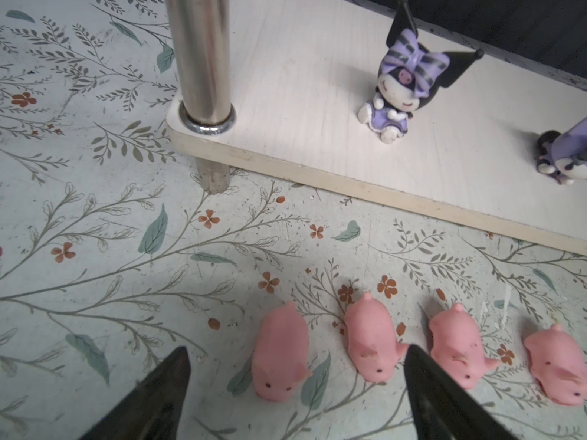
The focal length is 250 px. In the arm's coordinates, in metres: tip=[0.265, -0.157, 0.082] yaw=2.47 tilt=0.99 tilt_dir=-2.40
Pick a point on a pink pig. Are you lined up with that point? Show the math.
Pink pig: pixel (560, 369)
Where the gripper would land, going straight down: (274, 363)
Error right in the picture ≈ 0.206 m
Error up in the picture ≈ -0.006 m
Picture right, in the arm's axes = (cos(yaw), sin(yaw)) = (cos(2.47), sin(2.47)) = (-0.783, 0.622)
Picture up, in the arm's axes = (-sin(yaw), cos(yaw)) = (-0.622, -0.783)
Move = error right × picture right + error up × picture up = 0.206 × (-0.783, 0.622) + (-0.006) × (-0.622, -0.783) = (-0.158, 0.133) m
Target = tip + move = (0.265, -0.157) + (-0.158, 0.133) = (0.107, -0.024) m
Distance to move = √((-0.158)² + 0.133²) = 0.207 m
Lined up (within 0.02 m)? 0.207 ≥ 0.02, so no
